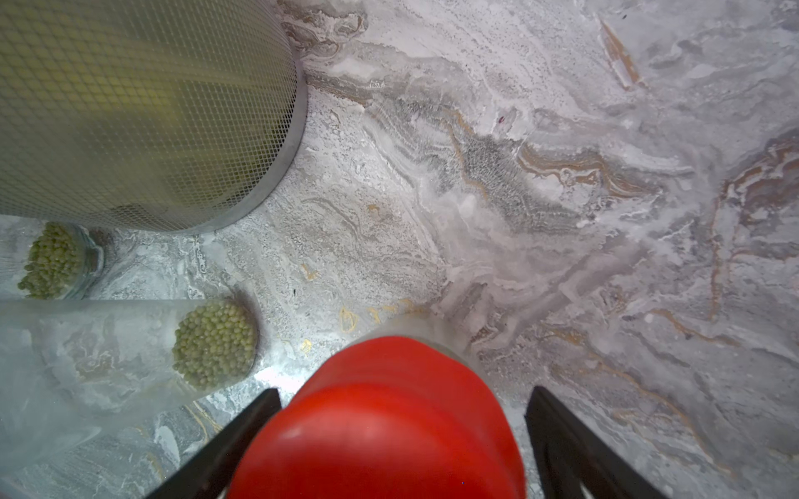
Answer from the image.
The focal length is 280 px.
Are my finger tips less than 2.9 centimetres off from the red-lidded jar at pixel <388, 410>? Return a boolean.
False

